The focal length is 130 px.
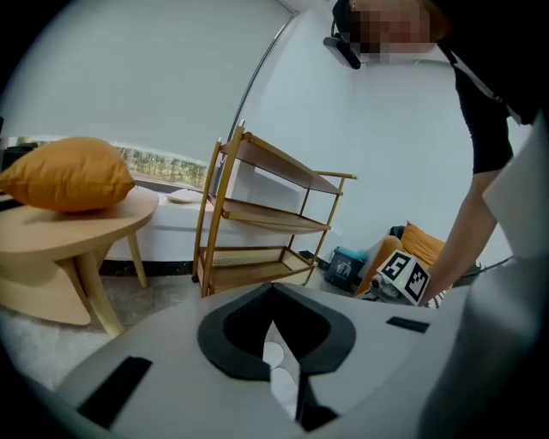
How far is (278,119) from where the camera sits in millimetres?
665

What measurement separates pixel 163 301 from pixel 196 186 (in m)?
0.612

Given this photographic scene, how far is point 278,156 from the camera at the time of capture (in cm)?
36.0

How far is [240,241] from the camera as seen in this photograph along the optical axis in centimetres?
75.0

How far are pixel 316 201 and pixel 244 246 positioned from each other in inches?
29.82

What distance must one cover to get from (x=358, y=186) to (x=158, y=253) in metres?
1.532

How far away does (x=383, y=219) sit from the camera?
0.906 metres

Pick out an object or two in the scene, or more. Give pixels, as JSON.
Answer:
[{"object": "orange cushion", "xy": [69, 176]}]

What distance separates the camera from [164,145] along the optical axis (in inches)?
19.01

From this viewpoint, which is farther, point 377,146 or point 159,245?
point 377,146

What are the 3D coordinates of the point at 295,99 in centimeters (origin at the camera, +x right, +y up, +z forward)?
(14.9, 79.9, 67.3)

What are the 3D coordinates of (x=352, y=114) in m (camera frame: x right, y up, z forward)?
(0.867, 1.144, 1.040)

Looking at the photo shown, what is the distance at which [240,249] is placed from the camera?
2.434ft

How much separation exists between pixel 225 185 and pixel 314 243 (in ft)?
3.923

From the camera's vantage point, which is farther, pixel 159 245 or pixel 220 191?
pixel 159 245

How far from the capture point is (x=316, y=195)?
1116mm

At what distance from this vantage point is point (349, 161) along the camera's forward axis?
3.660 ft

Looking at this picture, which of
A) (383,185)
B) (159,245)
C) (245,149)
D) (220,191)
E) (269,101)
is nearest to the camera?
(220,191)
